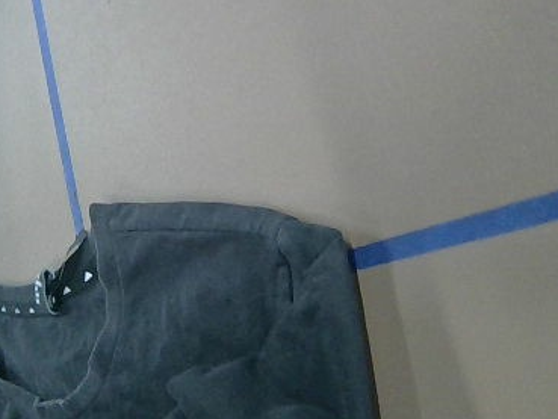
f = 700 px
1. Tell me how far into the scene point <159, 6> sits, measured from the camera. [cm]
38.6 cm
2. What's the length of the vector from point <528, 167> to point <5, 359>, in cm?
40.1 cm
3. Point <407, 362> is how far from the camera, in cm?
29.3 cm
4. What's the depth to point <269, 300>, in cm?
33.4 cm
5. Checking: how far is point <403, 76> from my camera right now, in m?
0.292 m
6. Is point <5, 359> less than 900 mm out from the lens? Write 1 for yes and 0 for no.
1
